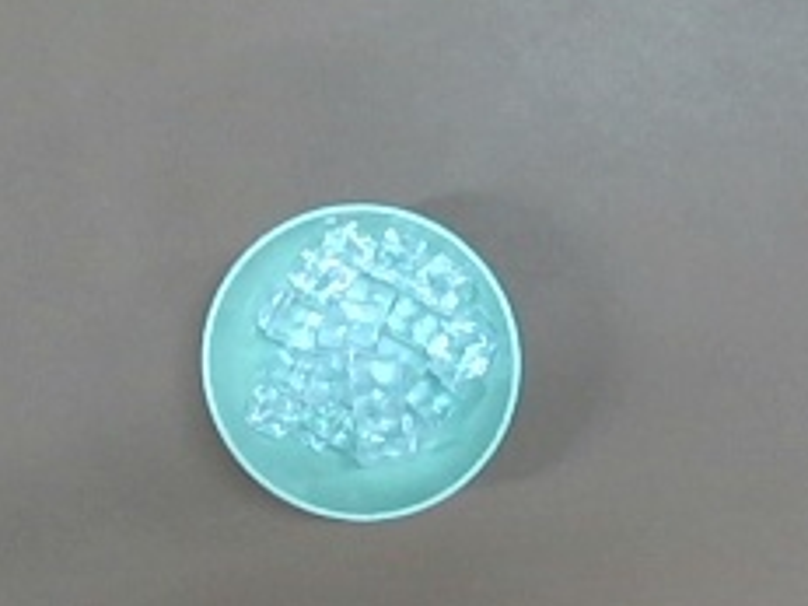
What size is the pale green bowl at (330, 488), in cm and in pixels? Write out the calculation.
True size: about 13.6 cm
Edge pixels: (362, 204), (362, 520)
Size in pixels = 520 - 204 = 316 px
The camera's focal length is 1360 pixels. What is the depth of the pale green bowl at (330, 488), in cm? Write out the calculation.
Distance = focal length * true size / size in pixels = 1360 * 13.6 / 316 = 58.5 cm
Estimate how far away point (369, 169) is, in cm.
60.8
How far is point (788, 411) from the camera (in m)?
0.626
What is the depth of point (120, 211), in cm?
61.2
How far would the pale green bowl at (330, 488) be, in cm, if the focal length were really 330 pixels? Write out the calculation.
Distance = focal length * true size / size in pixels = 330 * 13.6 / 316 = 14.2 cm
